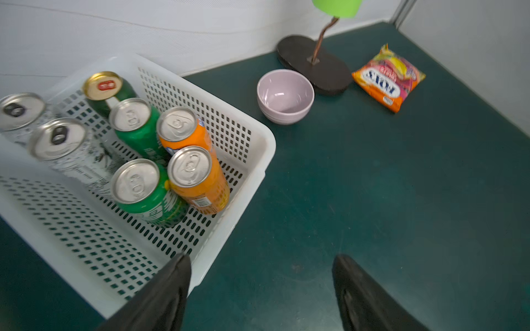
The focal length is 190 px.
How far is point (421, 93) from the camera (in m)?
0.464
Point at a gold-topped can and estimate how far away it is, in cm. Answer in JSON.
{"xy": [105, 88], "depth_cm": 26.6}
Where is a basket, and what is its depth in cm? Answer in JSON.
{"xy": [105, 251], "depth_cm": 23.5}
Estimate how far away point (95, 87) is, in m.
0.267
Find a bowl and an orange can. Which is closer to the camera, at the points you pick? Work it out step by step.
Bowl: at (286, 92), depth ≈ 39.6 cm
Orange can: at (181, 130), depth ≈ 24.6 cm
Compare the depths: 24.6 < 39.6
Answer: orange can
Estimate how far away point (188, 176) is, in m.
0.220
